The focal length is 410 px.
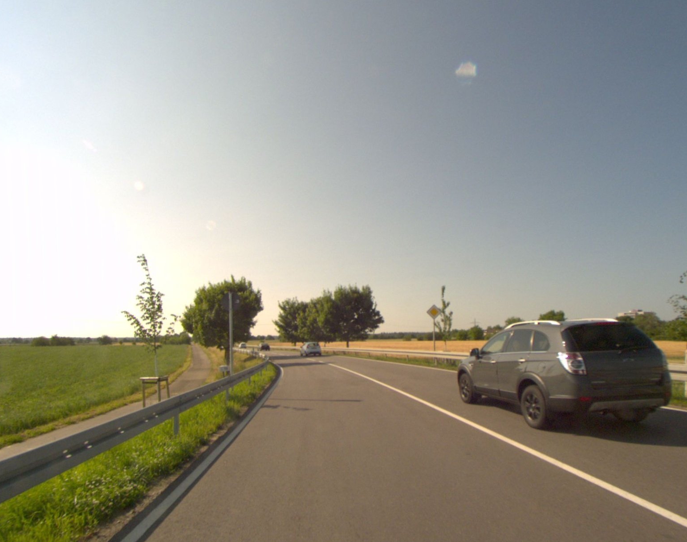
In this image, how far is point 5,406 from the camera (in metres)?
20.6

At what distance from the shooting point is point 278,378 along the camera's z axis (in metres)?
18.9

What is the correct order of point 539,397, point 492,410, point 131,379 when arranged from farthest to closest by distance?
point 131,379, point 492,410, point 539,397

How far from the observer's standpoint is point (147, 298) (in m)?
12.0

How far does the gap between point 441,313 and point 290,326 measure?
56443 millimetres

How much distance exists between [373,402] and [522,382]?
462 cm

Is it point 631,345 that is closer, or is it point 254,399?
point 631,345

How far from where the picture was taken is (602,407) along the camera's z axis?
467 cm

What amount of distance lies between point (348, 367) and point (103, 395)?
48.0ft

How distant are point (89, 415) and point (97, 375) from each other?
21.9 m

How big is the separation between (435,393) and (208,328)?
2192 cm

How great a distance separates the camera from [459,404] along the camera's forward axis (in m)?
9.51

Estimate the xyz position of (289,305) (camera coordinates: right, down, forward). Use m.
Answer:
(-10.09, 6.39, 74.73)

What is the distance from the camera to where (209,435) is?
6.76m

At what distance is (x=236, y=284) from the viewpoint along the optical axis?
144ft

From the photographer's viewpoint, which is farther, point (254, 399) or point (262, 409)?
point (254, 399)

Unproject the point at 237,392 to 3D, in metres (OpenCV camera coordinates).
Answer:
(-3.35, 3.76, 12.13)

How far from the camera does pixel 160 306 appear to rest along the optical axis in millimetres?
11899

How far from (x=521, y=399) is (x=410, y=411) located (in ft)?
9.64

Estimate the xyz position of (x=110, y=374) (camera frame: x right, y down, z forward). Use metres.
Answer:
(-22.20, 9.73, 37.06)

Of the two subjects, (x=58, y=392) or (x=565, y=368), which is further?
(x=58, y=392)

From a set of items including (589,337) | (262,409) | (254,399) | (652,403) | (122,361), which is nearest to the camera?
(652,403)

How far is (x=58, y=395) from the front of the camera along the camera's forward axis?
2466 cm
